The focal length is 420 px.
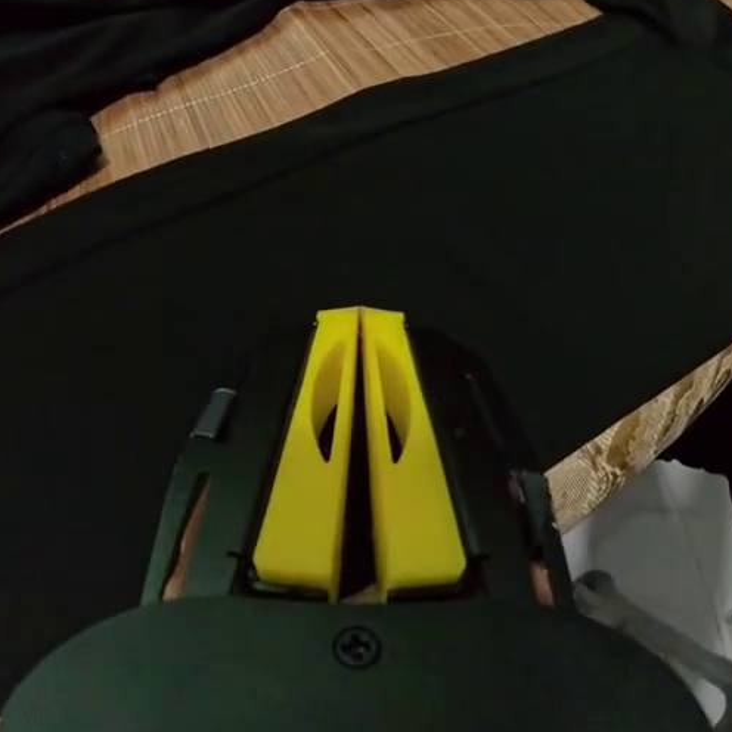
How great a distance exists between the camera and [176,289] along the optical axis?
16.7 centimetres

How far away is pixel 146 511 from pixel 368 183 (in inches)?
6.92

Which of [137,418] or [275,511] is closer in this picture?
[275,511]

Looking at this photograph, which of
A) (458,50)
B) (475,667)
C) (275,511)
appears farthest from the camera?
(458,50)

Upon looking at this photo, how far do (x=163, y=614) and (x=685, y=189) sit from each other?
1.079 feet

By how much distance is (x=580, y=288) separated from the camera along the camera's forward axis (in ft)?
0.606

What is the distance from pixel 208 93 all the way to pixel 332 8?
0.129 metres

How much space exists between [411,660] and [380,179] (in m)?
0.193

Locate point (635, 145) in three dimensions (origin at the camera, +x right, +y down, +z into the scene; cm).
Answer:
(18.1, -14.1, 21.6)

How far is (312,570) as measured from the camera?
0.064 metres

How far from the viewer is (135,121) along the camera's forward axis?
197mm

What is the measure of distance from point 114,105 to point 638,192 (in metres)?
0.333

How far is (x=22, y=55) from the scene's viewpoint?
154 millimetres

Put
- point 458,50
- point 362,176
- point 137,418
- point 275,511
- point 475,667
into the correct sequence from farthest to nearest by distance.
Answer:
point 458,50
point 362,176
point 137,418
point 275,511
point 475,667

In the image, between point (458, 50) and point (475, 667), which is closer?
point (475, 667)

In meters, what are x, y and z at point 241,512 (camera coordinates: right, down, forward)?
(-0.022, 0.027, 0.070)

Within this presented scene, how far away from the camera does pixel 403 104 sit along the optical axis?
205mm

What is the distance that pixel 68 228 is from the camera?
6.63 inches

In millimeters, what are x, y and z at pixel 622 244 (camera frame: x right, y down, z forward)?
(140, -63, 194)

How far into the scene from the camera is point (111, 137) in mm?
192

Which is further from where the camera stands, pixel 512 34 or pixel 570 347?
pixel 512 34

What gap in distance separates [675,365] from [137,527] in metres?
0.262

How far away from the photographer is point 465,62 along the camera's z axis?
0.229m
